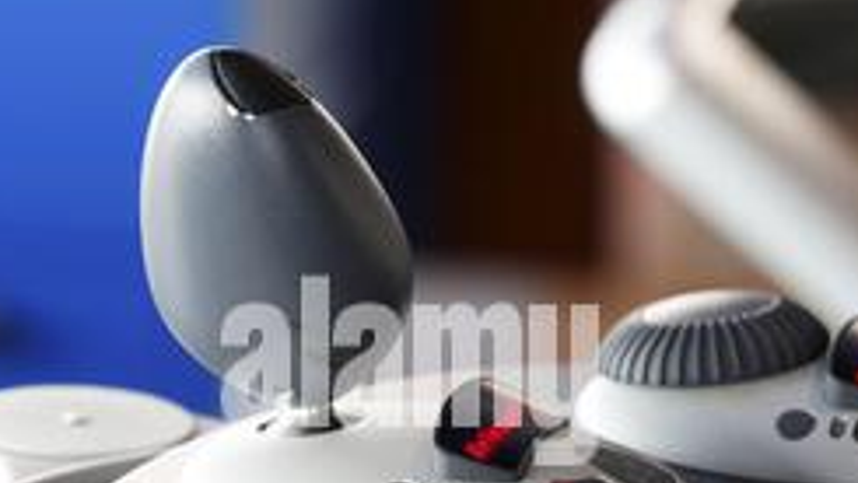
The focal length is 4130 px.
Can you tell how far the gray joystick handle located at (267, 225) is from the camera?
A. 104.3 centimetres
B. 147.7 centimetres
C. 209.2 centimetres
D. 73.7 centimetres
A.
How long is it, the ribbed control dial?
A. 3.1 centimetres
B. 0.8 centimetres
C. 6.3 centimetres
D. 1.5 centimetres
C.
Length of the gray joystick handle located at (267, 225) (longest side)?
A. 15.7 centimetres
B. 9.3 centimetres
B.
Tell me if the gray joystick handle located at (267, 225) would slide into a 8 centimetres opening without touching the sides.
A. Yes
B. No
A.
